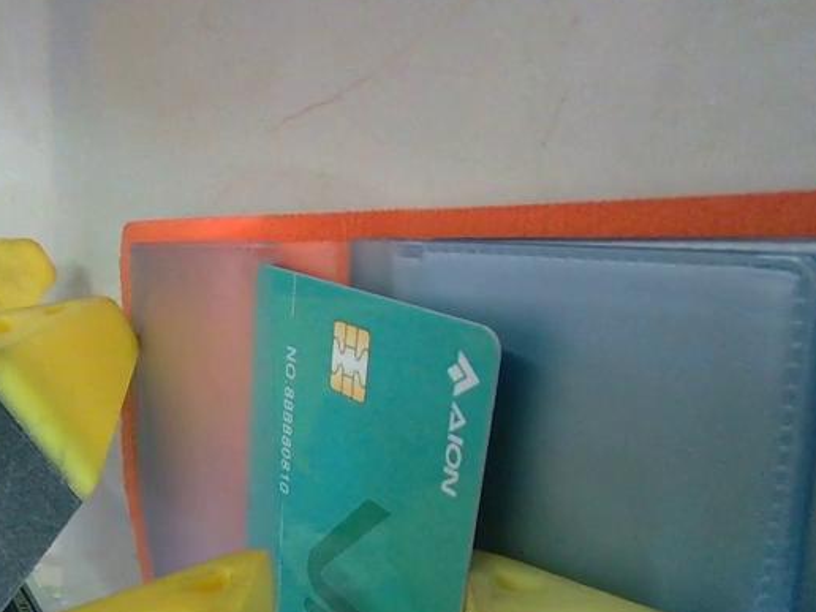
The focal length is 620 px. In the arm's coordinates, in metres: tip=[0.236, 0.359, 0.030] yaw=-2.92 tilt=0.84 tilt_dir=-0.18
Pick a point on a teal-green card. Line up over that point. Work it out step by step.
Teal-green card: at (375, 502)
Where the gripper would land: (366, 578)
Error right in the image ~ 0.001 m
Error up in the image ~ 0.012 m
Image right, in the arm's axes = (cos(yaw), sin(yaw)) = (cos(-2.92), sin(-2.92)) = (-0.976, -0.220)
Image up, in the arm's axes = (-sin(yaw), cos(yaw)) = (0.220, -0.976)
Move = error right * image right + error up * image up = 0.001 * (-0.976, -0.220) + 0.012 * (0.220, -0.976) = (0.002, -0.012) m
Target = tip + move = (0.236, 0.359) + (0.002, -0.012) = (0.238, 0.347) m
Length of the move = sqrt(0.002**2 + (-0.012)**2) = 0.012 m
Lined up before the move (within 0.02 m)? 0.012 < 0.02, so yes
